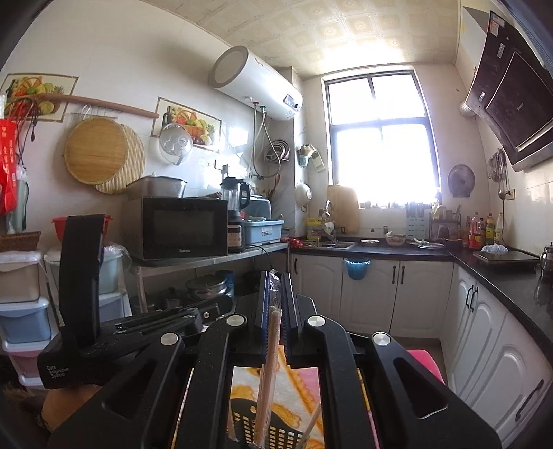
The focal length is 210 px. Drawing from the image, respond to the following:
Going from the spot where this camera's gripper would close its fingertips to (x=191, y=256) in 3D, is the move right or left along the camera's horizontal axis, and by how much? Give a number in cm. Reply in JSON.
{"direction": "left", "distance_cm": 35.3}

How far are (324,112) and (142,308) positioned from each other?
2.362 metres

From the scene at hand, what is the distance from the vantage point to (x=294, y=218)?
193.6 centimetres

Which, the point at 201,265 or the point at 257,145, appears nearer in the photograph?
the point at 201,265

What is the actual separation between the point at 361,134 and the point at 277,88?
1015mm

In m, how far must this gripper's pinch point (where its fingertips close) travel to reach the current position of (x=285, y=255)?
1.535

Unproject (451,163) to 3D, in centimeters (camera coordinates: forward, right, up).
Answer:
(135.6, 160.3, 58.1)

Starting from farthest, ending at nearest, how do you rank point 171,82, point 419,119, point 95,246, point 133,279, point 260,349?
point 419,119
point 171,82
point 133,279
point 95,246
point 260,349

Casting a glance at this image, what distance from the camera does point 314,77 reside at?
2073 millimetres

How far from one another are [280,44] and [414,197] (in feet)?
6.440

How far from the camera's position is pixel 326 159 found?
2062 mm

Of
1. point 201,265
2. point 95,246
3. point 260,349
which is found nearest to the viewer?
point 260,349

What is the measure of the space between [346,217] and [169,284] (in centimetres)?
159.8

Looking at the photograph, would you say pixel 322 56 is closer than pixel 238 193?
No

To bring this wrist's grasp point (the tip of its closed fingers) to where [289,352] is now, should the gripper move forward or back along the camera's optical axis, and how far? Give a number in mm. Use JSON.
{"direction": "back", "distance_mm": 63}

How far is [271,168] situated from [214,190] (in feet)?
2.177

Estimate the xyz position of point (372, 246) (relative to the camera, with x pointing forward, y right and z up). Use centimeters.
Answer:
(153.6, 76.5, -15.2)

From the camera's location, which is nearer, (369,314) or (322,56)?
(369,314)

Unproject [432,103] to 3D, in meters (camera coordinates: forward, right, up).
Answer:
(1.402, 1.579, 1.236)

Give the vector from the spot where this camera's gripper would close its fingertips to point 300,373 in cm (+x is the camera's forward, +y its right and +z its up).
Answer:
(32.9, 6.6, -34.8)

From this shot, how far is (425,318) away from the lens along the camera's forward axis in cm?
109.9

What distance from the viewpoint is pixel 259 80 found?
131.8cm

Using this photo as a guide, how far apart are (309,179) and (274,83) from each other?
40.98 inches

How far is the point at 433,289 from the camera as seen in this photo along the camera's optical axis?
108.0 centimetres

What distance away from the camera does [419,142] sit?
1.610 metres

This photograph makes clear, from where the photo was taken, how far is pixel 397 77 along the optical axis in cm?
165.8

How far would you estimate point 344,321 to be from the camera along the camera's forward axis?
1446mm
